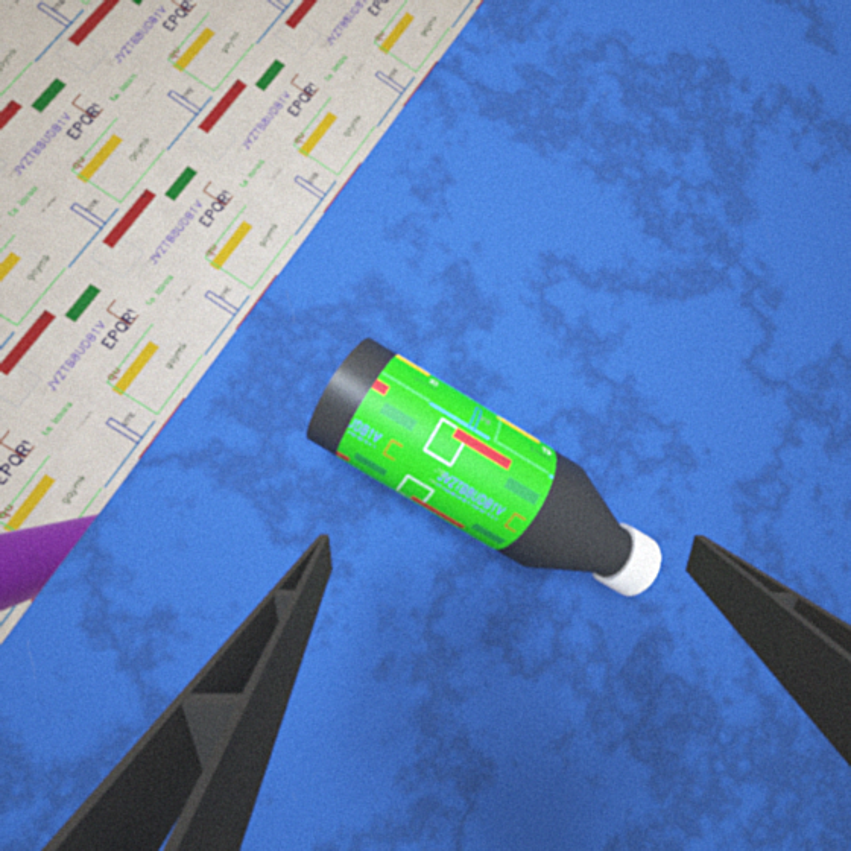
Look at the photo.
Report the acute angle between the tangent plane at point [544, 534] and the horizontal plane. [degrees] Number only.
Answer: 22
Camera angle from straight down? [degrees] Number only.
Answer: 7
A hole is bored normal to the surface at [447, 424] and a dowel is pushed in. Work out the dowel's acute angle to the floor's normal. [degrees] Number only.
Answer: 17
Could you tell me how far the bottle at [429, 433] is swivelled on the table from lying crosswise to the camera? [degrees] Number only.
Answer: 31
